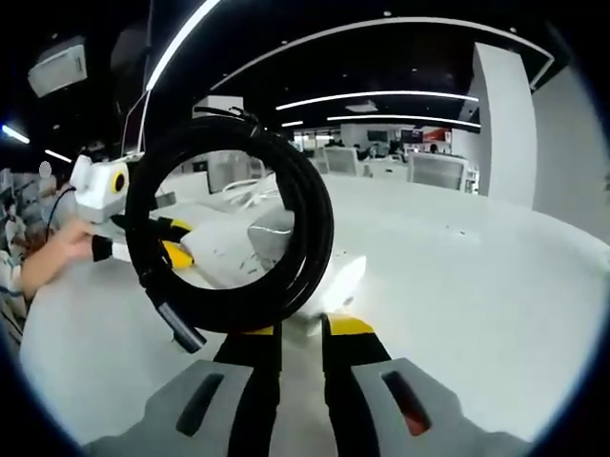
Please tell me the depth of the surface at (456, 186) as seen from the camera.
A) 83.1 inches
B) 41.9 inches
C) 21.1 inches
B

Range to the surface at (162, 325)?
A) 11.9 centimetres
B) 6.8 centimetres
A

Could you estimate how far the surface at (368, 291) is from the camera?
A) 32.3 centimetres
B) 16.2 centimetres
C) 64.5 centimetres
B

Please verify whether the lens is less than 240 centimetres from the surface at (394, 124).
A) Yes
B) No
B

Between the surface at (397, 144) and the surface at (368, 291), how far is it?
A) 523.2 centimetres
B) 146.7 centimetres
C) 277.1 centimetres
A

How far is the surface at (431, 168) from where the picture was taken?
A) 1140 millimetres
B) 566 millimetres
A

